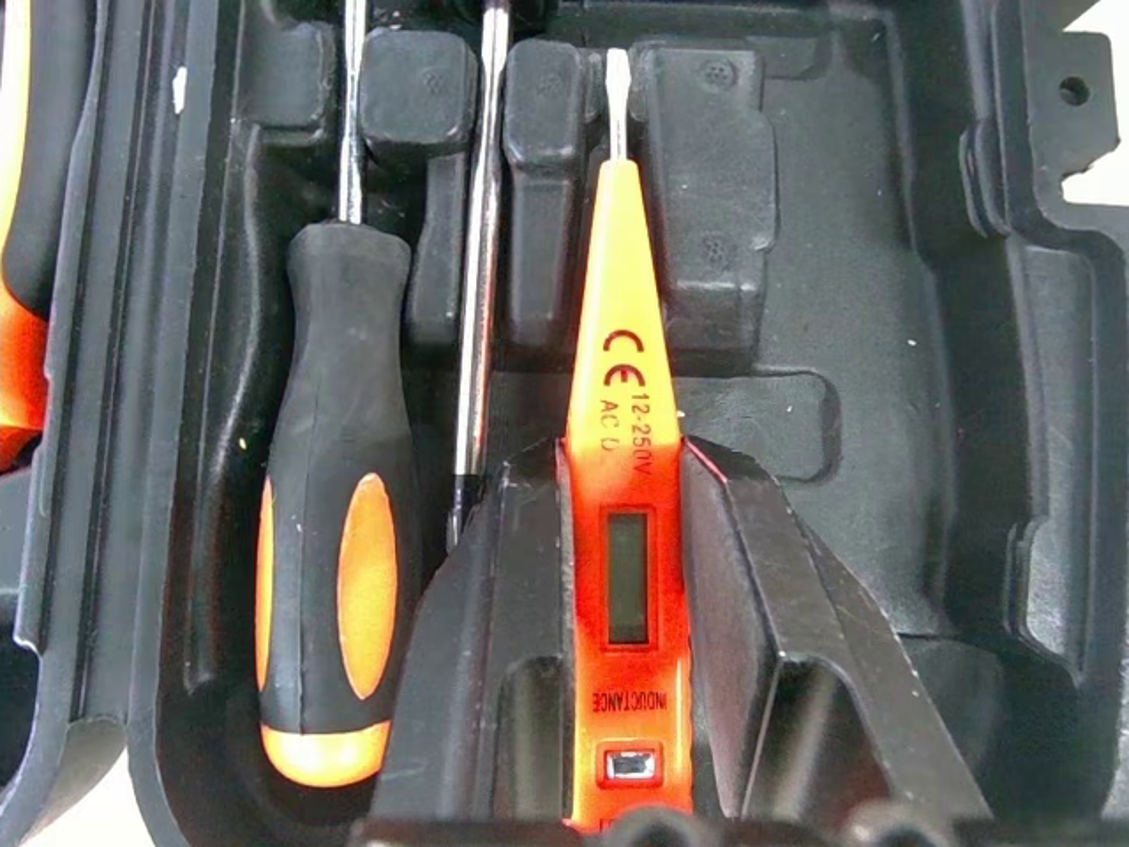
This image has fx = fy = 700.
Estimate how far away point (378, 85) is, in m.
0.105
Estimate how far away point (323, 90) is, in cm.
10.7
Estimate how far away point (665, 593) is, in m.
0.090
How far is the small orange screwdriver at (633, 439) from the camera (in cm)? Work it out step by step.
Actual span ≈ 1.5 cm
Endpoints: (565, 440), (679, 439)
Span in pixels = √((679 - 565)² + (440 - 439)²) = 114 px
Depth = focal length × actual span / span in pixels = 700 × 1.5 / 114 = 9.2 cm
